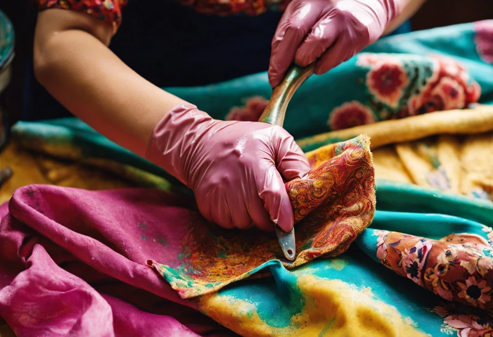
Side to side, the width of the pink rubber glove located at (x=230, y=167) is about 112 millimeters.
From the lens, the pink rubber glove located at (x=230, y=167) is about 706 millimeters away.
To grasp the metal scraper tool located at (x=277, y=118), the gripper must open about 28 millimeters.
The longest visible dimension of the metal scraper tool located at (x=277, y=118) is 217 millimeters.
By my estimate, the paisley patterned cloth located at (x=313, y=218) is 715 millimeters from the camera.
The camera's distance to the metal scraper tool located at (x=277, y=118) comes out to 755 millimeters.
